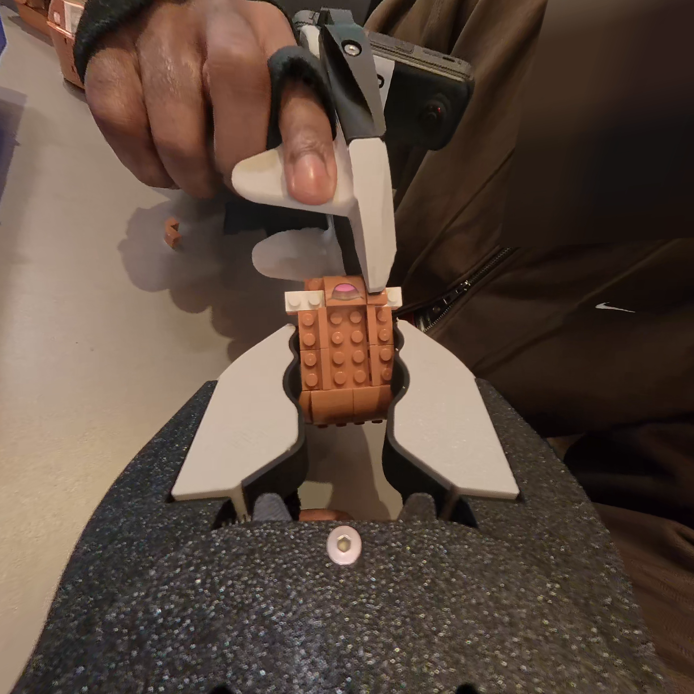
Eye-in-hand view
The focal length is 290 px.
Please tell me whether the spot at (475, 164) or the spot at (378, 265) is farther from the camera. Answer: The spot at (475, 164)
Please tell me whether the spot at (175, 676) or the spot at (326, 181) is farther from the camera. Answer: The spot at (326, 181)
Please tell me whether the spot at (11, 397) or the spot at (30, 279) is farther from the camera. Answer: The spot at (30, 279)
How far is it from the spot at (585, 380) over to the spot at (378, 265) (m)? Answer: ~0.206 meters
